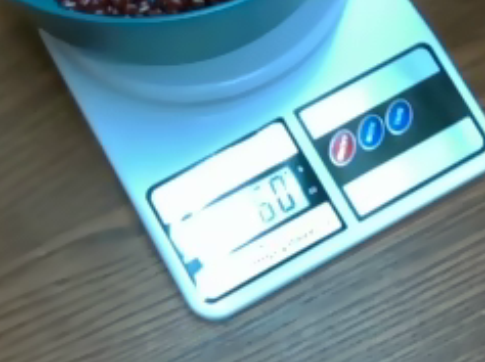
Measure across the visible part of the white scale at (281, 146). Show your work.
True span ≈ 15.0 cm
Edges: (123, 183), (420, 18)
Span in pixels = √((420 − 123)² + (183 − 18)²) = 340 px
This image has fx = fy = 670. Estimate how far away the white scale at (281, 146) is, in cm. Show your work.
Depth = focal length × true span ÷ span in pixels = 670 × 15.0 ÷ 340 = 29.6 cm
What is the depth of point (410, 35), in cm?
29.3
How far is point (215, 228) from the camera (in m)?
0.279
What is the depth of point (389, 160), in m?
0.285
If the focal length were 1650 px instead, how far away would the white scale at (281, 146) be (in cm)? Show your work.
Depth = focal length × true span ÷ span in pixels = 1650 × 15.0 ÷ 340 = 72.8 cm
